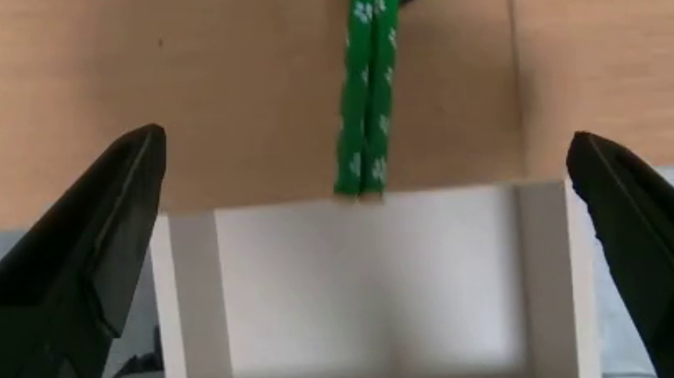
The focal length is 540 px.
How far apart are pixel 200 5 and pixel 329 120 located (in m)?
0.050

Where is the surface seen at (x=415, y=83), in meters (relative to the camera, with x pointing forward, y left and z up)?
(0.153, -0.022, 0.030)

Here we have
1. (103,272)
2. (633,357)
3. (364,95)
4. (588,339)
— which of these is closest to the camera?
(103,272)

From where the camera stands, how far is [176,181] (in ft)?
0.535

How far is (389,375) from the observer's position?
59.8 cm

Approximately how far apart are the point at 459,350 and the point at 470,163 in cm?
47.8

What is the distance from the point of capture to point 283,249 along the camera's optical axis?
23.26 inches

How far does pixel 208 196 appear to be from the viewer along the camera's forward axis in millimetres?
163

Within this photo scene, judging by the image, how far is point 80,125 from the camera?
15.9cm

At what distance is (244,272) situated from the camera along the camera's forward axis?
1.945 feet

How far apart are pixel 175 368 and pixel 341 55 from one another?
398mm

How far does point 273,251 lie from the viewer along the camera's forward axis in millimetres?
591

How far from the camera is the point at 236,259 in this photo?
590 mm

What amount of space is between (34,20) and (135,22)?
1.14 inches

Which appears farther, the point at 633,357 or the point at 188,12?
the point at 633,357

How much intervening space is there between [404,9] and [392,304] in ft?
1.556

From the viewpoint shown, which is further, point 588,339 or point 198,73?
point 588,339

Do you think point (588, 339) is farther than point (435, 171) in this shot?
Yes

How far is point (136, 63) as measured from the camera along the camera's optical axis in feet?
0.511

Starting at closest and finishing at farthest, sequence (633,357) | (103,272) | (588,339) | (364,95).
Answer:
(103,272)
(364,95)
(588,339)
(633,357)

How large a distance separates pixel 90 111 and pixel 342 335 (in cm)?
48.1

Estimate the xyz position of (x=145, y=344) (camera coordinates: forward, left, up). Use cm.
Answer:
(93.7, 32.7, -26.4)

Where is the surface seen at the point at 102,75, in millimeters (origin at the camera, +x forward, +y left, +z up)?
(156, 69, 33)
